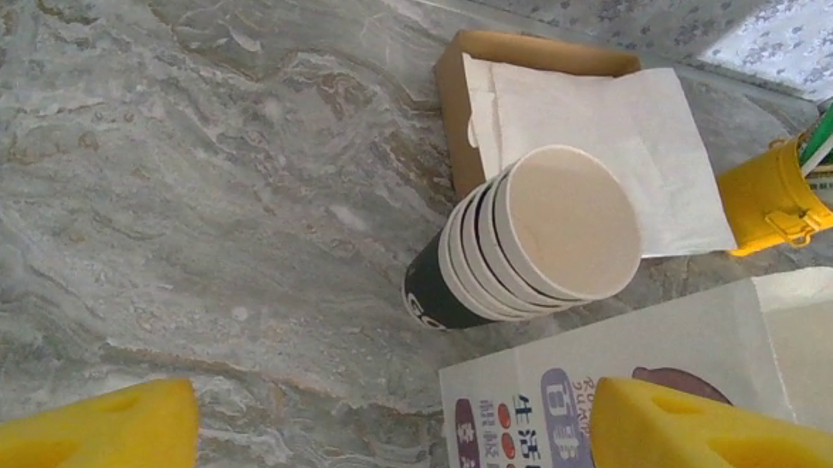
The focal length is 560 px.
Would turning the camera right swing it away from or toward the white paper cup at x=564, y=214?
toward
To close the sideways distance to the white paper cup, should the arm shift right or left as seen by the wrist camera?
right
